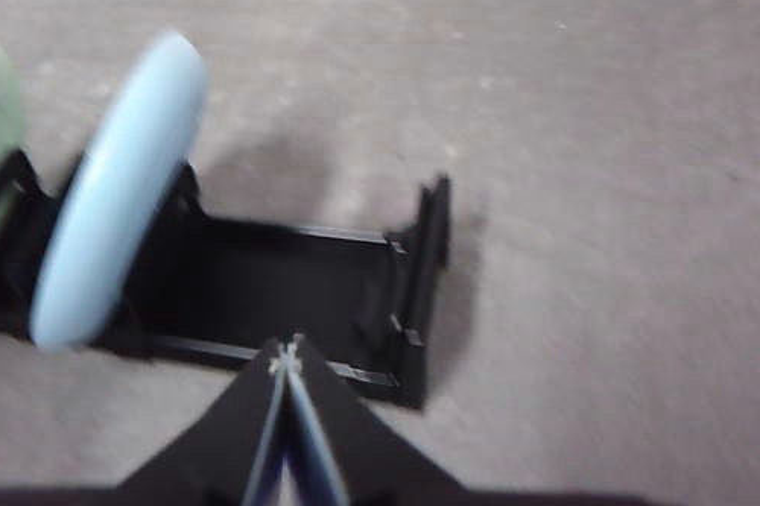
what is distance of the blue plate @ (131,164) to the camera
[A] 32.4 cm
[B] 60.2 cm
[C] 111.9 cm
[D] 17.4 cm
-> A
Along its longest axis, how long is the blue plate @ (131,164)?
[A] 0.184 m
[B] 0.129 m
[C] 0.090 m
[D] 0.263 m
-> A
